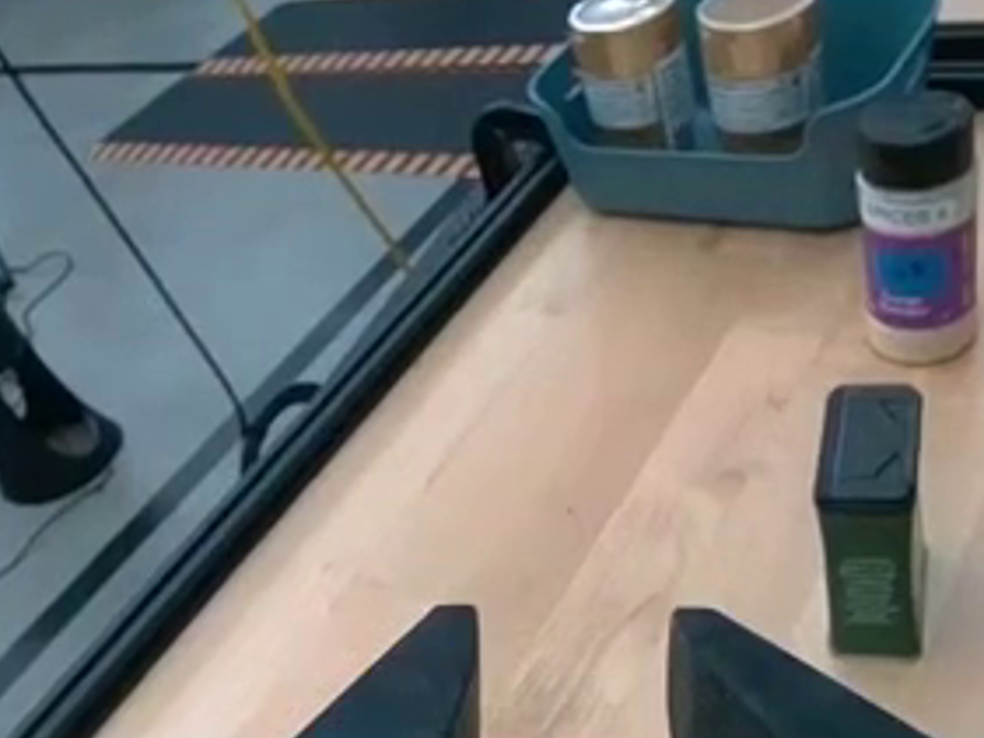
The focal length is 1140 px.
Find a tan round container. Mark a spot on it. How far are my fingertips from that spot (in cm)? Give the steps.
Where the fingertips would meet: at (569, 674), depth: about 11.0 cm
Tan round container: at (761, 12), depth: about 55.6 cm
Forward = object depth - fingertip depth = 55.6 - 11.0 = 44.6 cm
Right of the fingertips: about 13.6 cm
Down from the fingertips: about -24.8 cm
Total distance = sqrt(forward^2 + right^2 + down^2) = sqrt(44.6^2 + 13.6^2 + (-24.8)^2) = 52.8 cm
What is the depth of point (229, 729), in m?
0.464
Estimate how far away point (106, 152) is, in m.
3.263
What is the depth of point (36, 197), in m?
3.177
